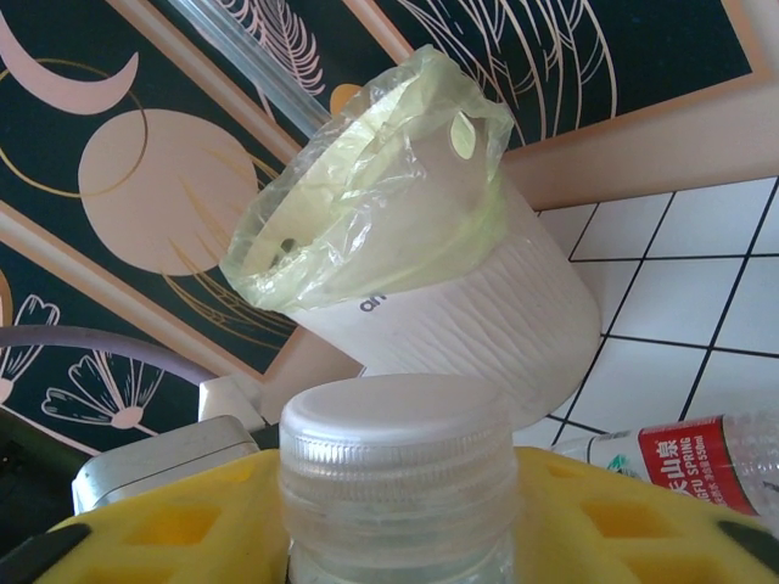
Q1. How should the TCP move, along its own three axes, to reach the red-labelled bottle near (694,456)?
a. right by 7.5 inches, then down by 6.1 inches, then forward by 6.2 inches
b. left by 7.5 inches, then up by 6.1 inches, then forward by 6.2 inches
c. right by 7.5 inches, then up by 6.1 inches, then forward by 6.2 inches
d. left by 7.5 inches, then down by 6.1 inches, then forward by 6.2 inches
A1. a.

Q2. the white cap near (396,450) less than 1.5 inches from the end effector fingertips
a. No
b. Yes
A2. b.

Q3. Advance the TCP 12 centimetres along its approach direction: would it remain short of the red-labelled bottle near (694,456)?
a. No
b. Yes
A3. b.

